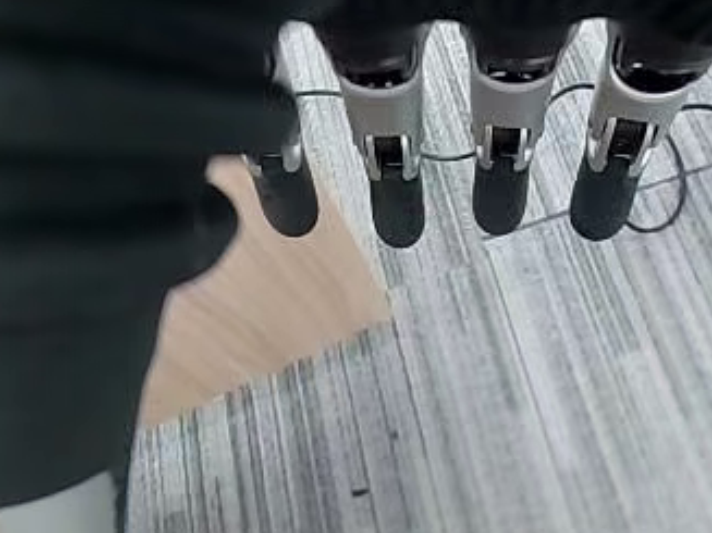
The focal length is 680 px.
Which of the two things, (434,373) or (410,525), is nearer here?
(410,525)

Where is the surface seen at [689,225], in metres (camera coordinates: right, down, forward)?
(0.346, -0.042, 0.726)

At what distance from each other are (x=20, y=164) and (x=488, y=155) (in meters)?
0.133

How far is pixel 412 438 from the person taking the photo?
67.6 cm

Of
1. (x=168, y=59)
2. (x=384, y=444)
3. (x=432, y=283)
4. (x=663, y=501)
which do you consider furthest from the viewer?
(x=432, y=283)

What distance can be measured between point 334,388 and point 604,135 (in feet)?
2.040

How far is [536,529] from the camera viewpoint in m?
0.597

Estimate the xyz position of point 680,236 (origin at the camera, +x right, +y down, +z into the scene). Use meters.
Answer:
(0.335, -0.030, 0.722)

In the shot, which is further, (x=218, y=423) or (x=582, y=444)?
(x=218, y=423)

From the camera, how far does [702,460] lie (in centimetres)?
59.5

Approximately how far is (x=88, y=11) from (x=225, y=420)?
730mm

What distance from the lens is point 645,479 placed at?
1.960ft

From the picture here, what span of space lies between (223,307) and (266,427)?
18.6 centimetres

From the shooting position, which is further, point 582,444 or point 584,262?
point 584,262

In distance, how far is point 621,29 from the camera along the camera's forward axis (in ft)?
0.261

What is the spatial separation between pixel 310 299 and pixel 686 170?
0.437 metres

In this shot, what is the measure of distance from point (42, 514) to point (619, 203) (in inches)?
5.72

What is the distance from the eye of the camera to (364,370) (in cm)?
73.1

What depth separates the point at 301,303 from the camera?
0.641m

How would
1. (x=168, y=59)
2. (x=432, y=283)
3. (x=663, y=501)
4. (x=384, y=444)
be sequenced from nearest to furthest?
(x=168, y=59) → (x=663, y=501) → (x=384, y=444) → (x=432, y=283)

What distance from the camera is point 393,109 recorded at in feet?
0.403

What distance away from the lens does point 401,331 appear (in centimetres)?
74.5

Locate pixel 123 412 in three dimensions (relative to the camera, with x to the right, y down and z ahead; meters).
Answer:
(-0.021, 0.013, 0.061)
